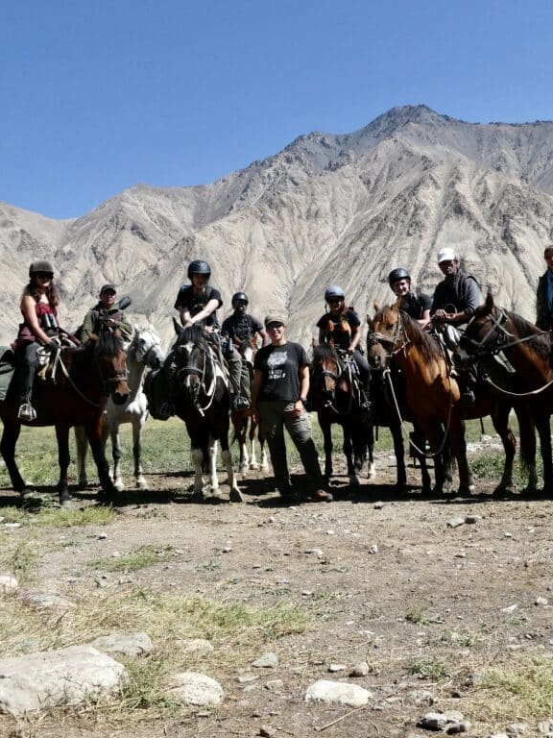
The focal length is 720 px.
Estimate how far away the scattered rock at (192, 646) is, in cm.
449.2
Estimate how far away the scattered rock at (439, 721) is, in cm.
348.1
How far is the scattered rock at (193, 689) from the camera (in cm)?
387.3
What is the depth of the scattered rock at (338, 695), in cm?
389.5
